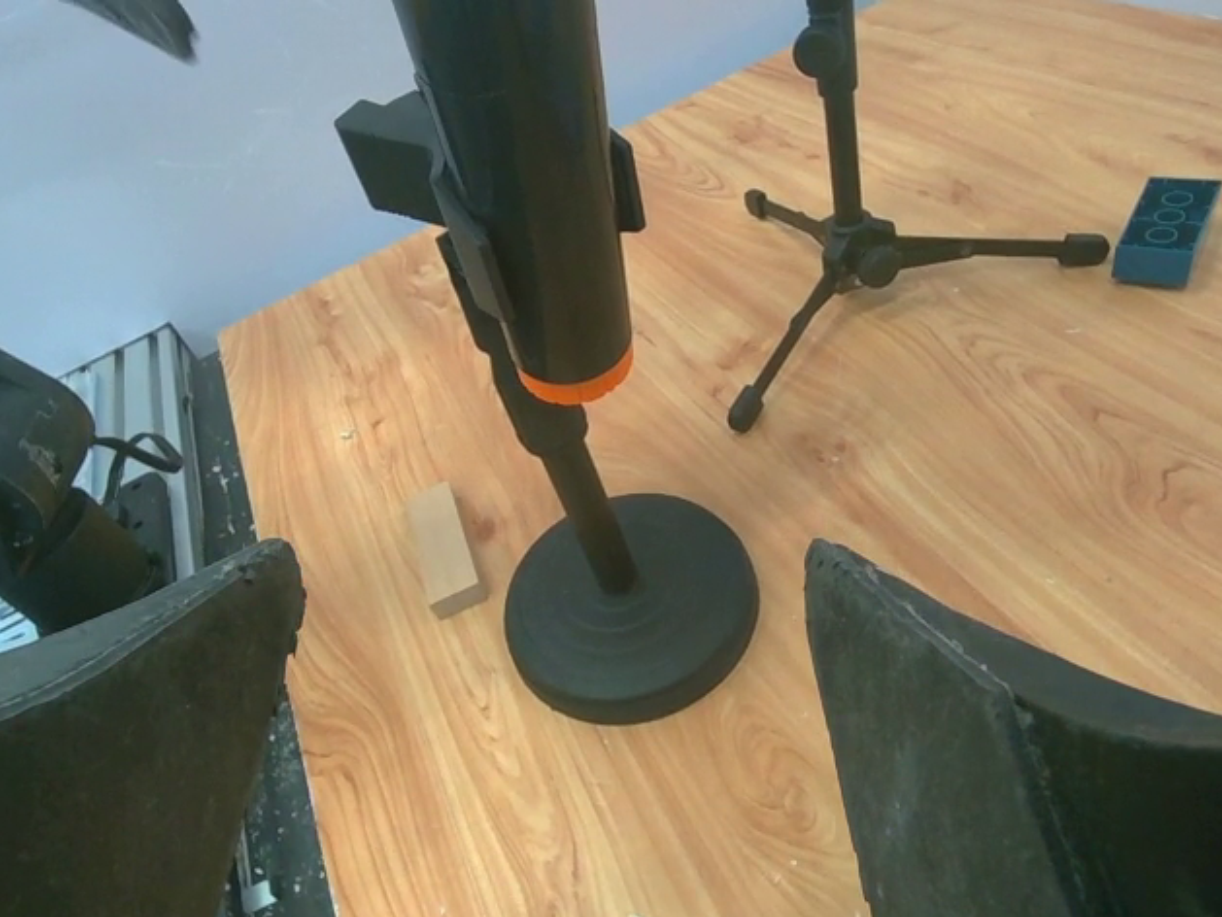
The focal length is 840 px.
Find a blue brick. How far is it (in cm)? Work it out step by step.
Location: (1154, 251)
Edges: (1130, 217), (1202, 242)
Apparent size = √((1202 - 1130)² + (242 - 217)²) = 76 px
Physical size ≈ 3.5 cm
Depth = focal length × physical size / apparent size = 840 × 3.5 / 76 = 38.7 cm
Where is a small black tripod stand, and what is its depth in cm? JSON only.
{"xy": [869, 251], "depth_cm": 42.8}
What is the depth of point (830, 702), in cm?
13.0
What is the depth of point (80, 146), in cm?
59.0
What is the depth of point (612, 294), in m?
0.201
